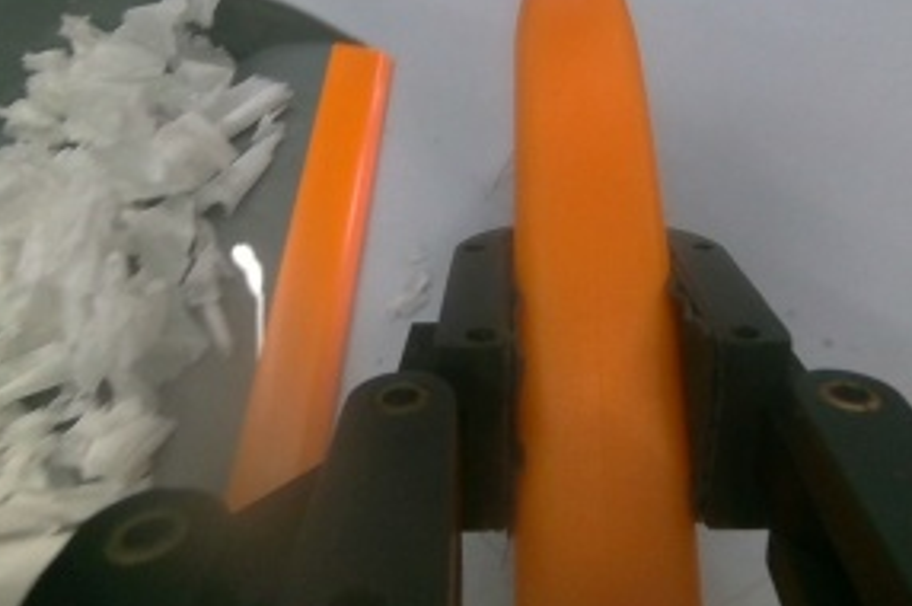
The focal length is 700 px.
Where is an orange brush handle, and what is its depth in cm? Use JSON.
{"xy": [604, 495], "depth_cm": 7.8}
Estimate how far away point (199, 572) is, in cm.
5.3
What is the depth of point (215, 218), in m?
0.181
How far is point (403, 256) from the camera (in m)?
0.175
